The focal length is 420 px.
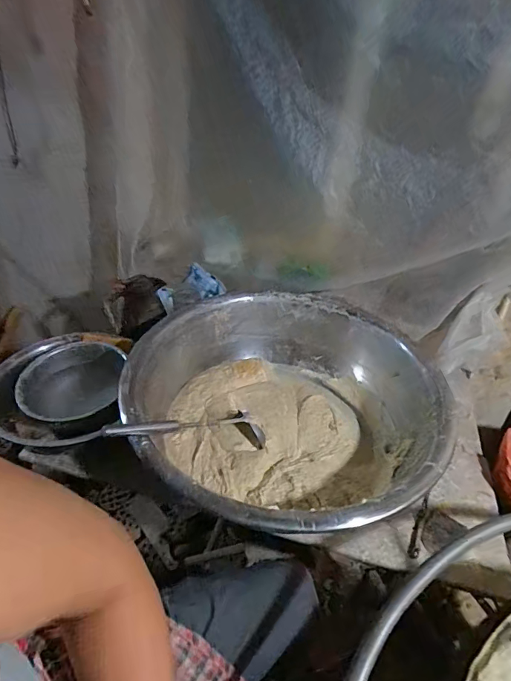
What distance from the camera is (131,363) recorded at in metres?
0.79

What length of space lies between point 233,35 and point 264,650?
3.018ft

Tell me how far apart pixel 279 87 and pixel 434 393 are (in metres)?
0.67

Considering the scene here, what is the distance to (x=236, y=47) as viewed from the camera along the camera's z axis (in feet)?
2.26

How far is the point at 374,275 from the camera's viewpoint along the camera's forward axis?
1007 millimetres

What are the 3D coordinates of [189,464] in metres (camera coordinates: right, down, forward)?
(-0.125, 0.233, 0.788)

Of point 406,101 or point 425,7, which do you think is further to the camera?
point 406,101

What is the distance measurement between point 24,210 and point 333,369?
982 millimetres

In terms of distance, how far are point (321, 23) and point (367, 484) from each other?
0.83 m

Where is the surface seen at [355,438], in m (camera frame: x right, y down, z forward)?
(0.205, 0.203, 0.866)

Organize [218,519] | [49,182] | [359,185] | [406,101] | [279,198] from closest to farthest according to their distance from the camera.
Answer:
1. [218,519]
2. [406,101]
3. [359,185]
4. [279,198]
5. [49,182]

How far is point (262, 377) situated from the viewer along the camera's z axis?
100.9 cm

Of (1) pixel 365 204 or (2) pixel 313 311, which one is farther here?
(2) pixel 313 311

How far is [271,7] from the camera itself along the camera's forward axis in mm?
634

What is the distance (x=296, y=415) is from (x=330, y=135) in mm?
593

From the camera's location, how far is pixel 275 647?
23.72 inches

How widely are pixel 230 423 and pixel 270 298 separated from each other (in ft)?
1.11

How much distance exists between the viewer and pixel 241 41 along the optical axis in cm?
68.2

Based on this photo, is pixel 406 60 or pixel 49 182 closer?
pixel 406 60

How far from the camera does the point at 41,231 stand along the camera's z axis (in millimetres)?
1228

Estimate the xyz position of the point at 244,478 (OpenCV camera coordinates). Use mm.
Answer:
(-20, 256, 776)

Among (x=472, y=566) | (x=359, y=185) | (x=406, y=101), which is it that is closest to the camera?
(x=472, y=566)

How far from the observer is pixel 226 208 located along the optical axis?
3.392 ft
